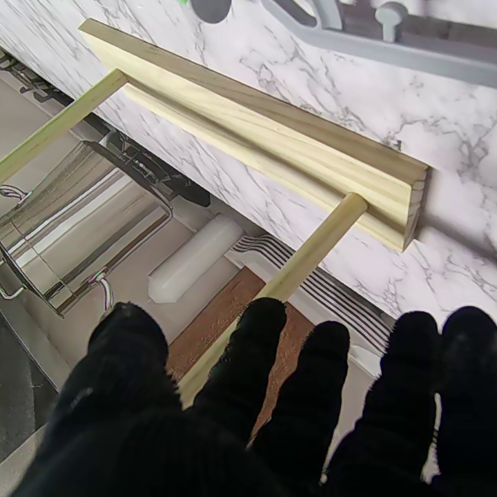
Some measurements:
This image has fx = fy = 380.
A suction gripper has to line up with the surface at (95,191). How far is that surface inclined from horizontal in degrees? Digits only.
86
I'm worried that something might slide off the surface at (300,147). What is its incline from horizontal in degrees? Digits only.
1
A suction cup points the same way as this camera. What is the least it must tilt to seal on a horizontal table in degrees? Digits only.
80
